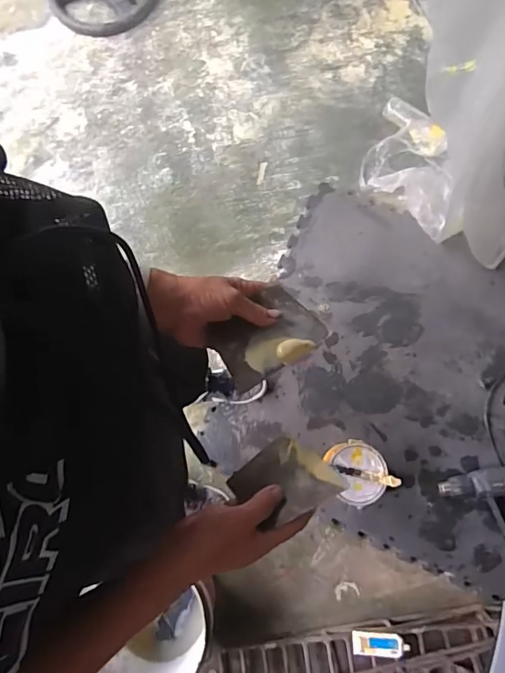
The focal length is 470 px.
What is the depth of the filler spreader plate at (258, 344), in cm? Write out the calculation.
Edges: (226, 367), (315, 313)
Real size ≈ 11.4 cm
Size in pixels = sqrt((315 - 226)^2 + (367 - 313)^2) = 104 px
Distance = focal length * real size / size in pixels = 470 * 11.4 / 104 = 51.5 cm
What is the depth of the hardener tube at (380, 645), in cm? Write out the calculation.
Edges: (351, 642), (409, 647)
Real size ≈ 15.3 cm
Size in pixels = sqrt((409 - 351)^2 + (647 - 642)^2) = 58 px
Distance = focal length * real size / size in pixels = 470 * 15.3 / 58 = 124.0 cm
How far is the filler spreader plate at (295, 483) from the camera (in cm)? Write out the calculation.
Edges: (259, 528), (333, 467)
Real size ≈ 10.1 cm
Size in pixels = sqrt((333 - 259)^2 + (528 - 467)^2) = 96 px
Distance = focal length * real size / size in pixels = 470 * 10.1 / 96 = 49.4 cm
